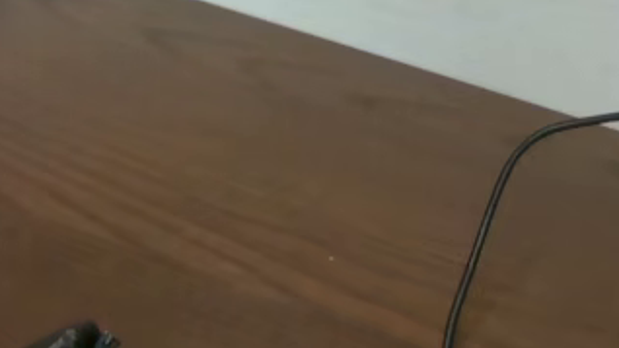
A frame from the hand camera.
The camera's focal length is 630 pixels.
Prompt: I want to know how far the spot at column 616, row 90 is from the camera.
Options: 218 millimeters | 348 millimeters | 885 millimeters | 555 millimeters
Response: 555 millimeters

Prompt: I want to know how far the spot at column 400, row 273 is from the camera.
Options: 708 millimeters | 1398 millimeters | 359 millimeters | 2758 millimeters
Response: 359 millimeters

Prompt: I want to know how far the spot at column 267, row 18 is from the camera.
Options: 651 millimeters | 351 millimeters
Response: 651 millimeters

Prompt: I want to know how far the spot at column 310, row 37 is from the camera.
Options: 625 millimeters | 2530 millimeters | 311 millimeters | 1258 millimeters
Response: 625 millimeters

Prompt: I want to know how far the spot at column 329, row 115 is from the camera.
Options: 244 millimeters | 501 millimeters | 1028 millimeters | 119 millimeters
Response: 501 millimeters

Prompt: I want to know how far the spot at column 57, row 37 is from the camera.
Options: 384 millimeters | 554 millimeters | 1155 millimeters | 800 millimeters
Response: 554 millimeters

